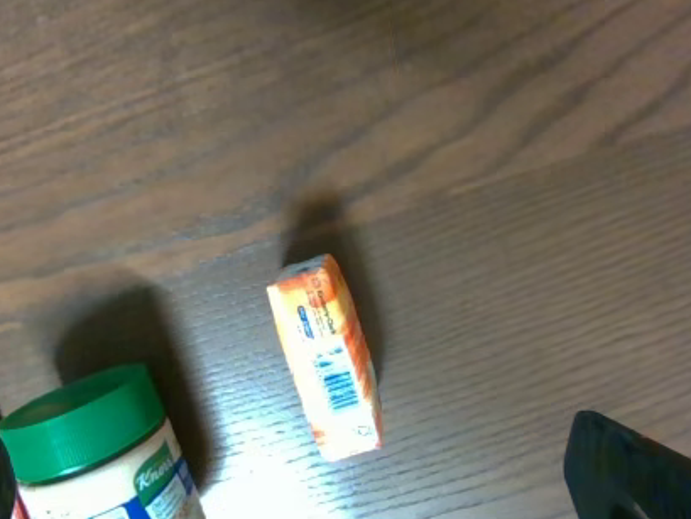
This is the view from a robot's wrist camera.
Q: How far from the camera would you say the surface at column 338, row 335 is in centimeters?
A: Approx. 21 centimetres
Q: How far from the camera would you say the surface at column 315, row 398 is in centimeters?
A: Approx. 21 centimetres
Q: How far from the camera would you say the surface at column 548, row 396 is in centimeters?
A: Approx. 27 centimetres
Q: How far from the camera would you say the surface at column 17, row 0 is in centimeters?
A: Approx. 24 centimetres
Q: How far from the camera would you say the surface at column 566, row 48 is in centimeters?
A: Approx. 26 centimetres
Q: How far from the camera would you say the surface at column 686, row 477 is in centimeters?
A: Approx. 7 centimetres
